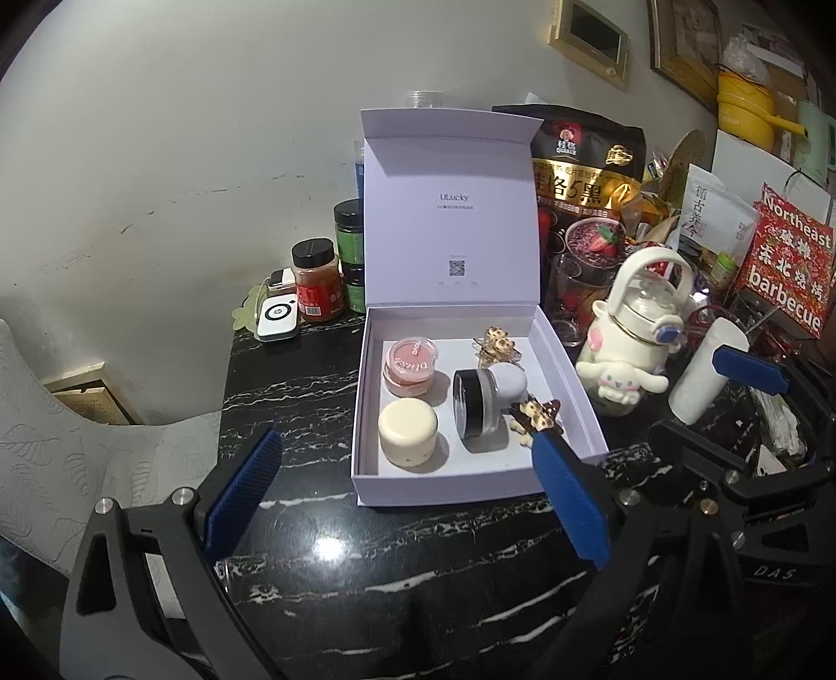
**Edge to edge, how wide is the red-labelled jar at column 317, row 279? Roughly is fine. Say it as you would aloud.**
Sixty-three millimetres.

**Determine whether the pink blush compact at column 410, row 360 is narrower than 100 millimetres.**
Yes.

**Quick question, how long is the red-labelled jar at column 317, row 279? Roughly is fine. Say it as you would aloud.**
One hundred twenty millimetres.

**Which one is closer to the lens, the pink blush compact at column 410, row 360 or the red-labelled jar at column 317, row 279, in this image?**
The pink blush compact.

